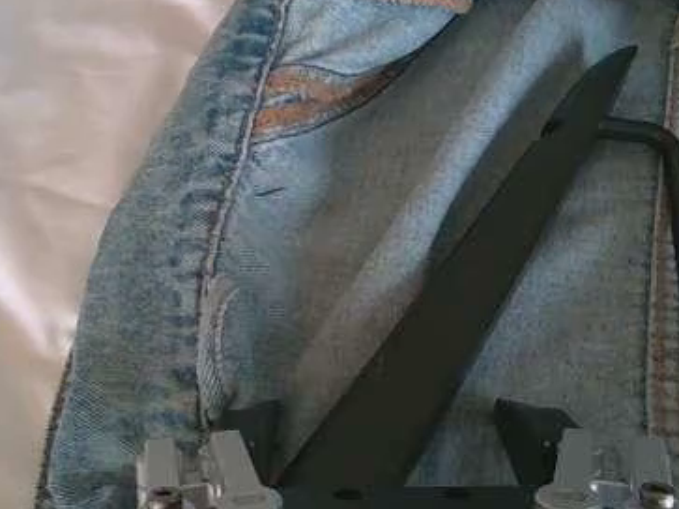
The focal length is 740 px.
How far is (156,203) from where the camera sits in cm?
23.2

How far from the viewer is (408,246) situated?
0.219 m

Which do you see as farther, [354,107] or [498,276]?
[354,107]

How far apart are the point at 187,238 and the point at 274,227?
0.028 metres

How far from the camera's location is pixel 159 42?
338 millimetres

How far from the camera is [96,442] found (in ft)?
0.668

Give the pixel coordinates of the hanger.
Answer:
[466, 290]

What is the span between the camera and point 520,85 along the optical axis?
0.852ft

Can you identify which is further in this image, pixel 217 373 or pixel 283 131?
pixel 283 131

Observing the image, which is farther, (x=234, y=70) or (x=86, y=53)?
(x=86, y=53)

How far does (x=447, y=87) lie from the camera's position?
0.286m

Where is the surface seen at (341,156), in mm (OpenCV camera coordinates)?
(1, -35, 266)

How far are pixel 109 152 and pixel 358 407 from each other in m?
0.166

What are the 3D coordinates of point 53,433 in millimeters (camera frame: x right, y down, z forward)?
(-91, 57, 234)

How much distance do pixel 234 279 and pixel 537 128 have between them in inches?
4.74

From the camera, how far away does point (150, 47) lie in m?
0.336

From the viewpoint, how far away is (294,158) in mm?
253

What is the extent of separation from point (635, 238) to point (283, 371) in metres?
0.124
